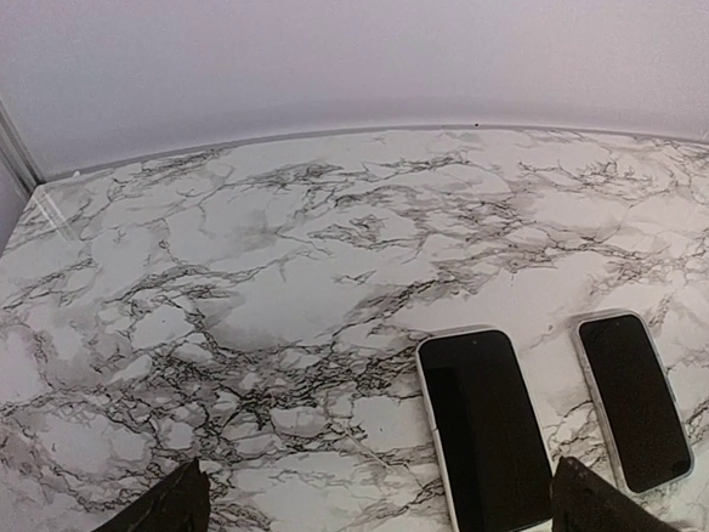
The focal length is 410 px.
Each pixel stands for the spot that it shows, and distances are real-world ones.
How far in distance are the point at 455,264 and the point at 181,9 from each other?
39.5 cm

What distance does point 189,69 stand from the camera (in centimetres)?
42.1

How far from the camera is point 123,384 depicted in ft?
0.95

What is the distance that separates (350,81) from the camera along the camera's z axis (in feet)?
1.50

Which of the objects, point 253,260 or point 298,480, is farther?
point 253,260

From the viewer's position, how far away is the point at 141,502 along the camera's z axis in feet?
0.23

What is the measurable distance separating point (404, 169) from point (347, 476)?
1.018 ft

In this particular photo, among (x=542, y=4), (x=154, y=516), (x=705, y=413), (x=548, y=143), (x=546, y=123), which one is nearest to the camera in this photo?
(x=154, y=516)

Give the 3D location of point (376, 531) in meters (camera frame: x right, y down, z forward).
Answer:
(0.012, 0.168, 0.223)

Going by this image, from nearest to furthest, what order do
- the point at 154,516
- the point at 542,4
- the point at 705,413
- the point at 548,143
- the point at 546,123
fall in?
1. the point at 154,516
2. the point at 705,413
3. the point at 542,4
4. the point at 548,143
5. the point at 546,123

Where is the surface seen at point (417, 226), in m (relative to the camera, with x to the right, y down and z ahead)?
(0.058, -0.037, 0.380)

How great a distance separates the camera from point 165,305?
13.17 inches

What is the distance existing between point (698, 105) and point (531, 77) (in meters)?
0.34

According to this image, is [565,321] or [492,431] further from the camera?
[565,321]

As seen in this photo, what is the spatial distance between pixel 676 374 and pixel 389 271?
276mm

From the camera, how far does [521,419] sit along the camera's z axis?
25.2 centimetres

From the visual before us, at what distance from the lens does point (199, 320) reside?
0.32 metres

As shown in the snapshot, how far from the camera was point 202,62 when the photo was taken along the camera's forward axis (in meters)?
0.42

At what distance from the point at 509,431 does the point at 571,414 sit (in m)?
0.06

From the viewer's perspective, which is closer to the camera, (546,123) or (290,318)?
(290,318)

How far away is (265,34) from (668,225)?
1.672ft

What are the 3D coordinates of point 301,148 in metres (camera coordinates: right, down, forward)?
(-0.062, -0.135, 0.460)

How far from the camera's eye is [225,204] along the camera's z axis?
0.41 metres
